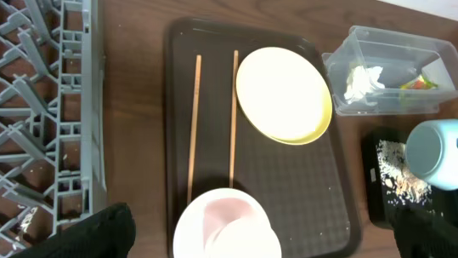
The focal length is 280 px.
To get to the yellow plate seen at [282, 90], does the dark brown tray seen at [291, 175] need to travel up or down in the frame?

up

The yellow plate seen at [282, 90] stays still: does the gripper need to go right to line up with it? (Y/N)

Y.

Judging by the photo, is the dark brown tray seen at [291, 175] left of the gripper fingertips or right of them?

right

